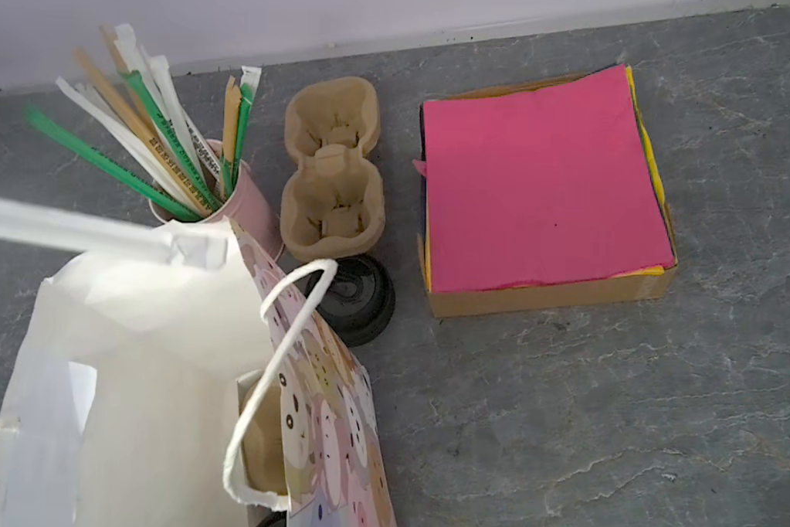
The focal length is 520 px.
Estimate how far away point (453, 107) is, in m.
0.53
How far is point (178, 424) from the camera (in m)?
0.37
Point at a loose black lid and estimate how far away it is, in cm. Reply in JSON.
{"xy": [350, 296], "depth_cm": 50.3}
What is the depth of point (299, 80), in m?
0.69
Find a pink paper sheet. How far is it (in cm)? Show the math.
Position in the image: (542, 188)
Edges: (428, 206), (647, 165)
Size in pixels = sqrt((647 - 428)^2 + (206 - 165)^2) = 223 px
Physical size ≈ 19.8 cm
Depth = focal length * physical size / size in pixels = 520 * 19.8 / 223 = 46.2 cm
